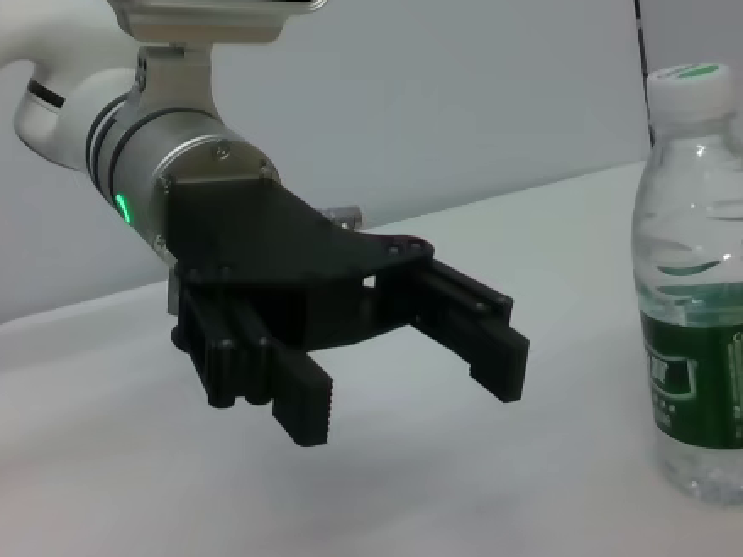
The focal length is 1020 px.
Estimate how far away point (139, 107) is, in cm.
39.9
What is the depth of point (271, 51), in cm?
85.4
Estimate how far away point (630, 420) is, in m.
0.500
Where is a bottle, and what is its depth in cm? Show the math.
Pixel: (715, 330)
Edges: (692, 64), (732, 502)
Size in the image = sqrt((732 - 692)^2 + (502 - 64)^2) = 440 px
Real size: about 17.9 cm
Depth = focal length * real size / size in the image = 1020 * 17.9 / 440 = 41.5 cm
